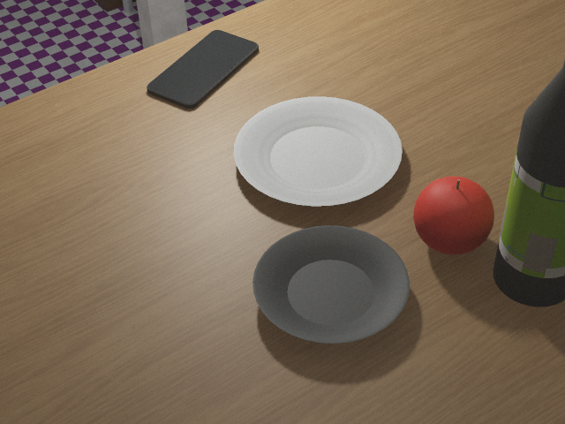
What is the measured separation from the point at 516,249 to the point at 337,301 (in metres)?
0.169

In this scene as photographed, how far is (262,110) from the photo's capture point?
3.484 feet

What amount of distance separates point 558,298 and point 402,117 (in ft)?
0.996

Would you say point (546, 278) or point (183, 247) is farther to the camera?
point (183, 247)

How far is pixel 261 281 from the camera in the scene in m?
0.878

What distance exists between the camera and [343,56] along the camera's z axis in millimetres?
1163

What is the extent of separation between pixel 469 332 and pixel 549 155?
189 millimetres

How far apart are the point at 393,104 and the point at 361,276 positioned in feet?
0.901

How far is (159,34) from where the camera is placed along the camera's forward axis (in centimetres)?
244.5

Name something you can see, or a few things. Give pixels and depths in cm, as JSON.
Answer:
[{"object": "phone", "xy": [202, 69], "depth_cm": 113.6}]

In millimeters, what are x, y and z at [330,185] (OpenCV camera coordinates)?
(51, -28, 989)

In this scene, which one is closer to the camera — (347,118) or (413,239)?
(413,239)

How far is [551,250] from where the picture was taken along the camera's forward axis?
816 millimetres

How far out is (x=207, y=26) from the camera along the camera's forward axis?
1.217m

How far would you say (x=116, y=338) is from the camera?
85.4cm

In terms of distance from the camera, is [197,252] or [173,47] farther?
[173,47]

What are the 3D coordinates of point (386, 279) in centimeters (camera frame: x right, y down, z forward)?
(9.8, 6.4, 88.3)

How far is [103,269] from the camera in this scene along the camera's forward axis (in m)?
0.915
